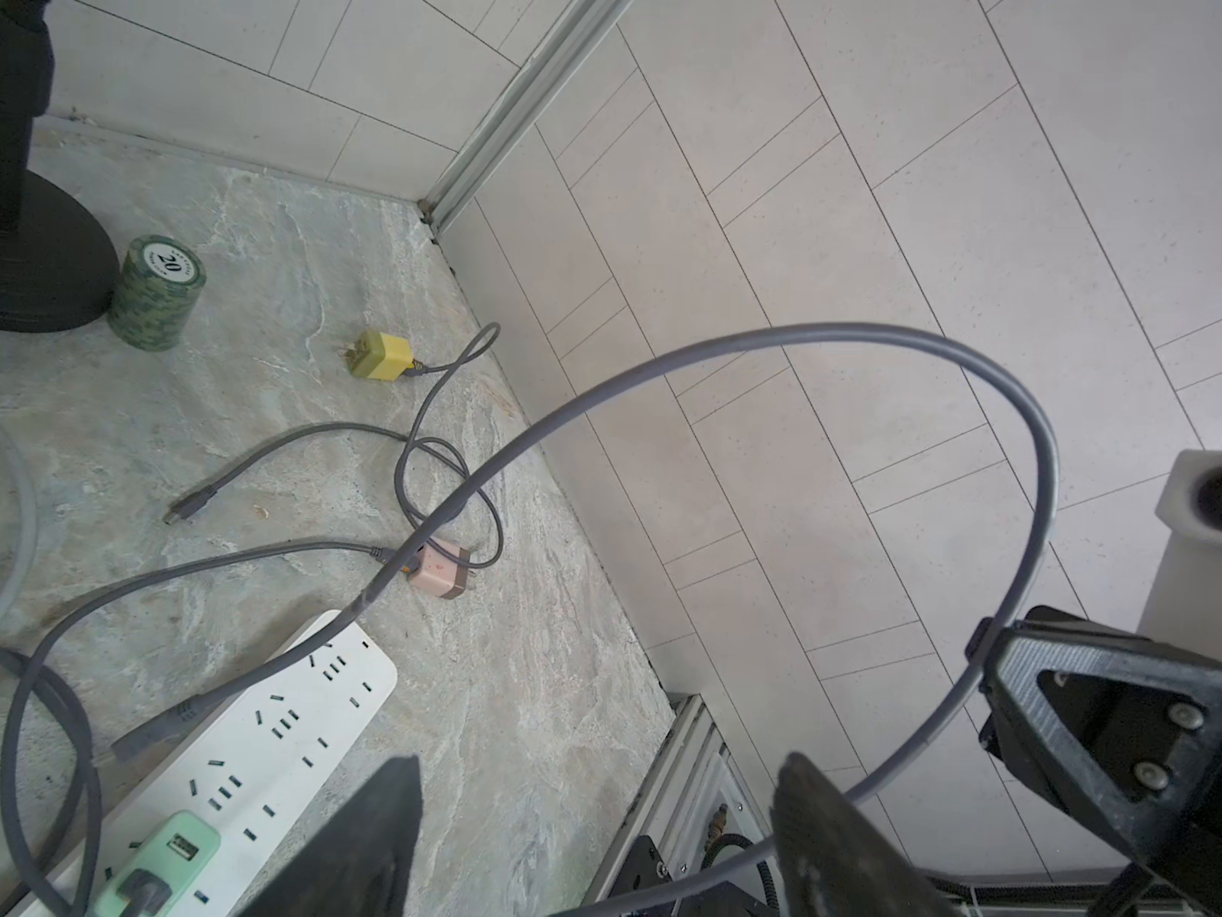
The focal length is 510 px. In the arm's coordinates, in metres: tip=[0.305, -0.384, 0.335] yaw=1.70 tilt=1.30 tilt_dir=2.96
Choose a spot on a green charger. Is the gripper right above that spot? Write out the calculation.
Green charger: at (172, 854)
Going straight down, the gripper lands at: (159, 874)
Error right in the image ≈ 0.002 m
Error up in the image ≈ 0.008 m
Image right, in the arm's axes = (cos(yaw), sin(yaw)) = (cos(1.70), sin(1.70)) = (-0.129, 0.992)
Image up, in the arm's axes = (-sin(yaw), cos(yaw)) = (-0.992, -0.129)
Move = error right × image right + error up × image up = 0.002 × (-0.129, 0.992) + 0.008 × (-0.992, -0.129) = (-0.008, 0.001) m
Target = tip + move = (0.305, -0.384) + (-0.008, 0.001) = (0.297, -0.383) m
Distance to move = √((-0.008)² + 0.001²) = 0.008 m
Lined up (within 0.02 m)? 0.008 < 0.02, so yes
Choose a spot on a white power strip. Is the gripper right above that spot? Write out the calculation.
White power strip: at (248, 769)
Going straight down, the gripper lands at: (159, 874)
Error right in the image ≈ 0.023 m
Error up in the image ≈ 0.047 m
Image right, in the arm's axes = (cos(yaw), sin(yaw)) = (cos(1.70), sin(1.70)) = (-0.129, 0.992)
Image up, in the arm's axes = (-sin(yaw), cos(yaw)) = (-0.992, -0.129)
Move = error right × image right + error up × image up = 0.023 × (-0.129, 0.992) + 0.047 × (-0.992, -0.129) = (-0.050, 0.017) m
Target = tip + move = (0.305, -0.384) + (-0.050, 0.017) = (0.255, -0.367) m
Distance to move = √((-0.050)² + 0.017²) = 0.053 m
Lined up (within 0.02 m)? 0.053 ≥ 0.02, so no
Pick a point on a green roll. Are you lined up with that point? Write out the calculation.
Green roll: at (162, 278)
Going straight down, the gripper lands at: (159, 874)
Error right in the image ≈ -0.136 m
Error up in the image ≈ 0.273 m
Image right, in the arm's axes = (cos(yaw), sin(yaw)) = (cos(1.70), sin(1.70)) = (-0.129, 0.992)
Image up, in the arm's axes = (-sin(yaw), cos(yaw)) = (-0.992, -0.129)
Move = error right × image right + error up × image up = -0.136 × (-0.129, 0.992) + 0.273 × (-0.992, -0.129) = (-0.253, -0.170) m
Target = tip + move = (0.305, -0.384) + (-0.253, -0.170) = (0.052, -0.554) m
Distance to move = √((-0.253)² + (-0.170)²) = 0.305 m
Lined up (within 0.02 m)? 0.305 ≥ 0.02, so no
